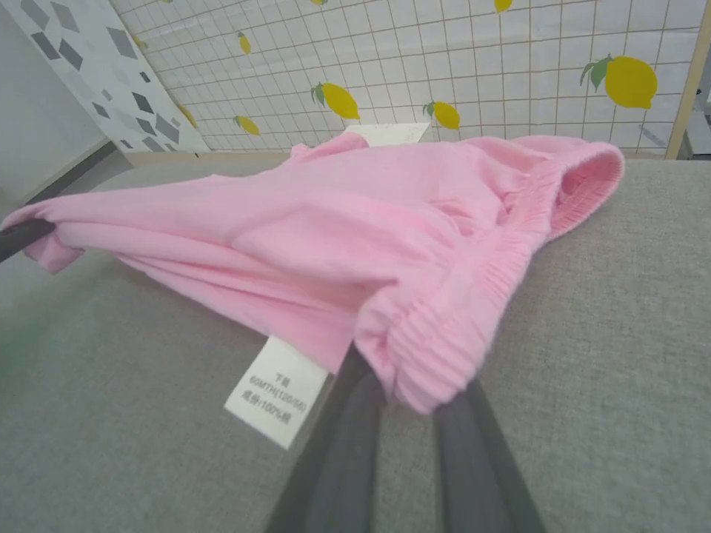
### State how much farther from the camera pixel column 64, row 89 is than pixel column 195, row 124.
Roughly 46.3 cm

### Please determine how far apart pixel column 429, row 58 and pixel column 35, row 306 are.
Roughly 63.9 cm

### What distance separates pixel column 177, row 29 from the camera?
Roughly 85.6 cm

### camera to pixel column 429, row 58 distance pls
Roughly 62.7 cm

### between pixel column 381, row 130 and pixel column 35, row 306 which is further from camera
Pixel column 381, row 130

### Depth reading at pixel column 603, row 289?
Roughly 14.4 cm

